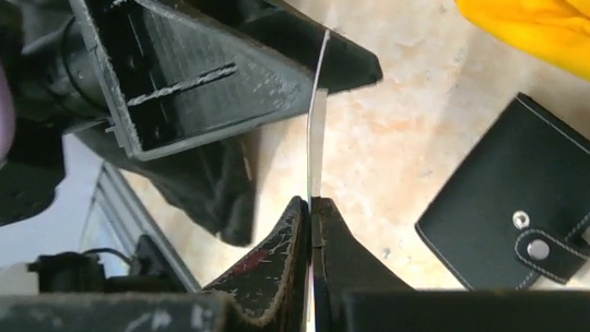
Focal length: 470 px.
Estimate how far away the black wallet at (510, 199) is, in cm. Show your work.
Actual size ≈ 8.4 cm
Edges: (461, 162), (587, 258)
Size in the image = √((587 - 461)² + (258 - 162)²) = 158 px
Depth = focal length × actual size / size in the image = 470 × 8.4 / 158 = 25.0 cm
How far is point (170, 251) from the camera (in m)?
0.56
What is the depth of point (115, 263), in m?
0.65
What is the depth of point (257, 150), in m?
0.46
